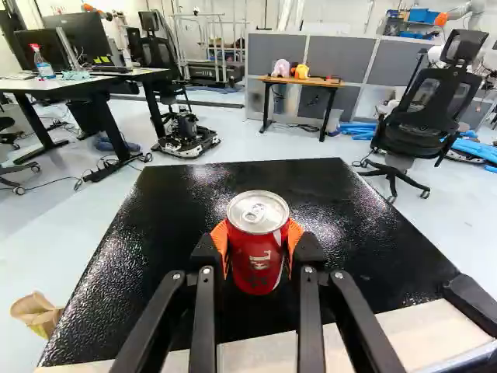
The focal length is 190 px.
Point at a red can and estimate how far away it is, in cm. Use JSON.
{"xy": [258, 214], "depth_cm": 16.2}
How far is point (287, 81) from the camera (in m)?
2.172
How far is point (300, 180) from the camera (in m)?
0.385
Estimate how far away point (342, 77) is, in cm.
258.5
